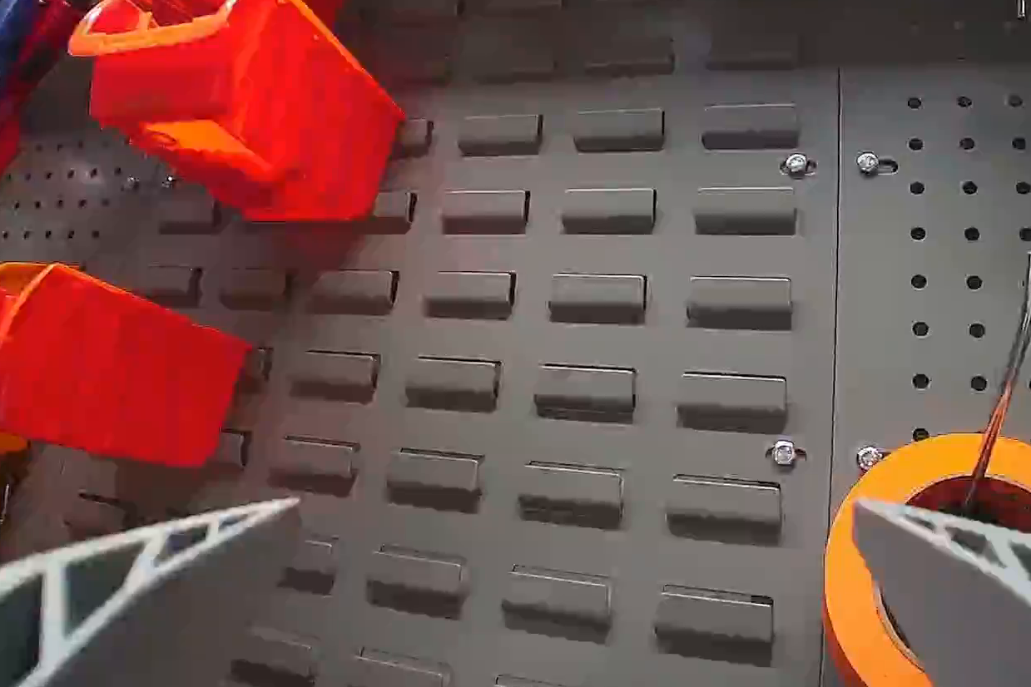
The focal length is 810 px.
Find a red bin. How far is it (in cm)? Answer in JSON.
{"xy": [62, 361], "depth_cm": 34.4}
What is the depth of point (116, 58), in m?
0.365
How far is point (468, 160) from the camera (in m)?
0.479
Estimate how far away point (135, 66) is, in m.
0.363
